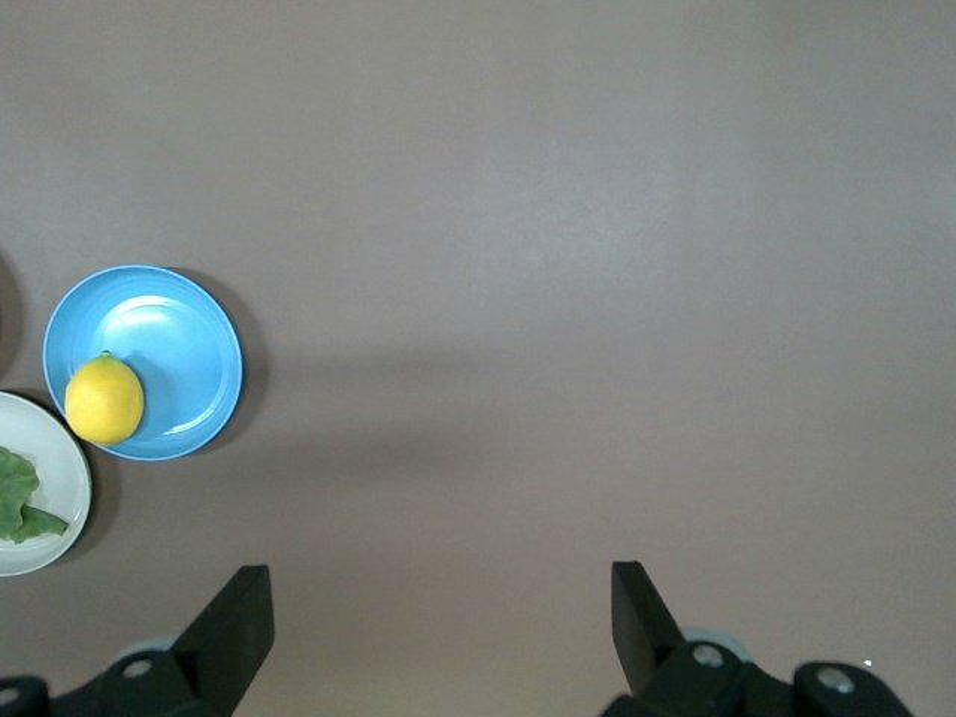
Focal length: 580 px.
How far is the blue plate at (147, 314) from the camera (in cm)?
56.6
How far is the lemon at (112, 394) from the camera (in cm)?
53.0
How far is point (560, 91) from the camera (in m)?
0.56
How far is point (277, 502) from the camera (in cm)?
61.9
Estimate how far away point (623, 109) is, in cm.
56.1
